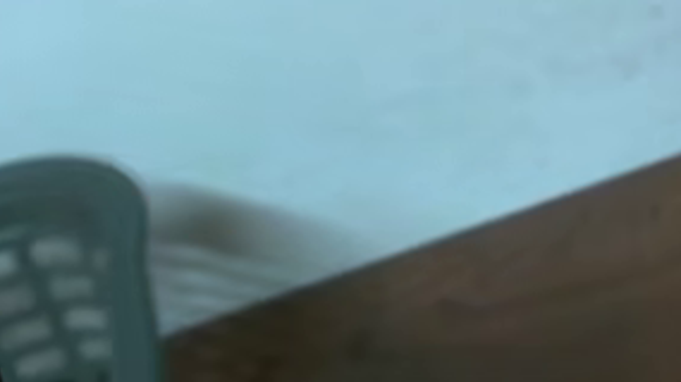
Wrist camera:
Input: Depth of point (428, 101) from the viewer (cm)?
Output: Close to 59.7 cm.
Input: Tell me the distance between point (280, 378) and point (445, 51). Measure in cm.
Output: Around 28.0 cm, point to point.
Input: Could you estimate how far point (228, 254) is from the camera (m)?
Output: 0.643 m or so.
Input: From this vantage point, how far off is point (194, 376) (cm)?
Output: It's 63.8 cm away.
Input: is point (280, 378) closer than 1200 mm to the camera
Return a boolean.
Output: true
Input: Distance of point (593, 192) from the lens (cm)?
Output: Approximately 68.7 cm.
